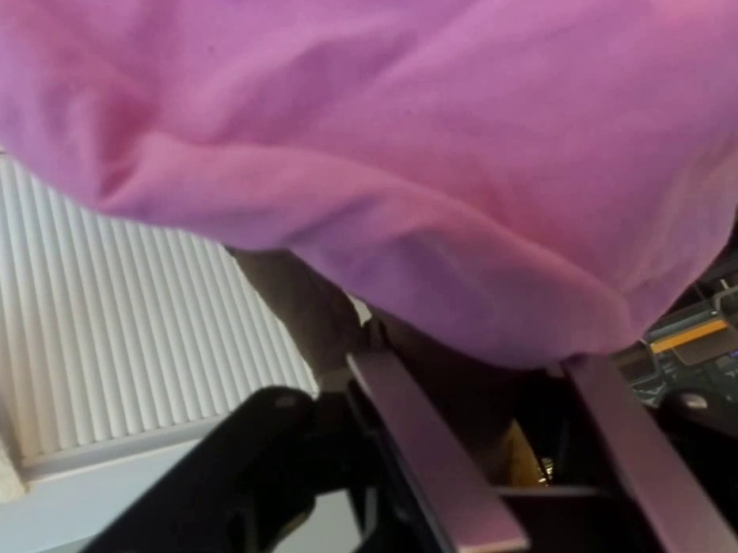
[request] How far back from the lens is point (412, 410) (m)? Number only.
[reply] 0.103
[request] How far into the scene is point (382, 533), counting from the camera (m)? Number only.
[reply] 0.087
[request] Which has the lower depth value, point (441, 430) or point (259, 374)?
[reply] point (441, 430)
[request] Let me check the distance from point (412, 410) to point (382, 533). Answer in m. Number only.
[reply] 0.023
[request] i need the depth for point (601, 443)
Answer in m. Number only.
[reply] 0.102
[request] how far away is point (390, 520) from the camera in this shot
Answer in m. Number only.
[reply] 0.092
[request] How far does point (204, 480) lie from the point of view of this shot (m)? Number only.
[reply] 0.089
